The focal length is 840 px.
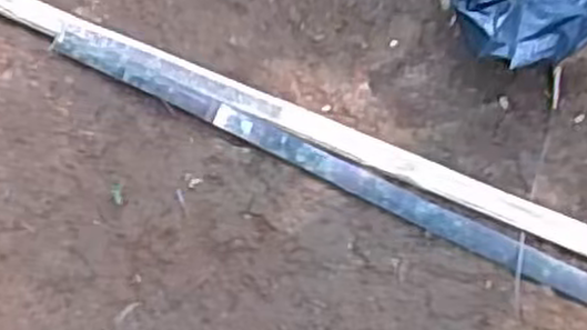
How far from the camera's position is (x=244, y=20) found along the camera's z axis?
876 mm

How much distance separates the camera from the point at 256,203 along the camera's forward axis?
2.776ft

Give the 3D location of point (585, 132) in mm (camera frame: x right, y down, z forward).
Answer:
(291, -33, 868)

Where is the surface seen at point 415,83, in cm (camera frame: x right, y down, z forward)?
(12.4, -8.3, 86.8)

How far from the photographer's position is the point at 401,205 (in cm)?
83.6

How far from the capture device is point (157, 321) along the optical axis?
83.3 centimetres

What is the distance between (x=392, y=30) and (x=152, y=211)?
0.308 meters

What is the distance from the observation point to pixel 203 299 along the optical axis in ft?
2.753

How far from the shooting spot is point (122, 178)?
0.854m

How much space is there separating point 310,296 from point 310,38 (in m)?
0.262

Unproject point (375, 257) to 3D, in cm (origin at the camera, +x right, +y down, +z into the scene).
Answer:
(8.1, 9.1, 85.0)

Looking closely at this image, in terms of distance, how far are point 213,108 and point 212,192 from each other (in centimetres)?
8.5

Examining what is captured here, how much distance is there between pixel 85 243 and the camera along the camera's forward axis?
84.2 centimetres

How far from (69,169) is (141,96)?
0.106 metres

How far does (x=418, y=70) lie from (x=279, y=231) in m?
0.218

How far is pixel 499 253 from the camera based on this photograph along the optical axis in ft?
2.738

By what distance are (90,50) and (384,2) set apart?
0.307 m

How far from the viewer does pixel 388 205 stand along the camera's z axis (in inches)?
32.97
